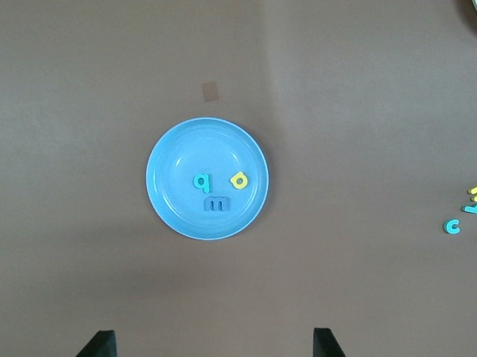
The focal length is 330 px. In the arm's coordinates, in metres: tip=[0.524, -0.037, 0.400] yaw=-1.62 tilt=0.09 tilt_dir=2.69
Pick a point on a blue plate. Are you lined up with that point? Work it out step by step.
Blue plate: at (206, 166)
Where the gripper would land: (239, 206)
Error right in the image ≈ -0.053 m
Error up in the image ≈ 0.067 m
Image right, in the arm's axes = (cos(yaw), sin(yaw)) = (cos(-1.62), sin(-1.62)) = (-0.049, -0.999)
Image up, in the arm's axes = (-sin(yaw), cos(yaw)) = (0.999, -0.049)
Move = error right * image right + error up * image up = -0.053 * (-0.049, -0.999) + 0.067 * (0.999, -0.049) = (0.070, 0.050) m
Goal = tip + move = (0.524, -0.037) + (0.070, 0.050) = (0.594, 0.013) m
Distance to move = sqrt(0.070^2 + 0.050^2) = 0.086 m
Lined up (within 0.02 m)? 0.086 >= 0.02, so no
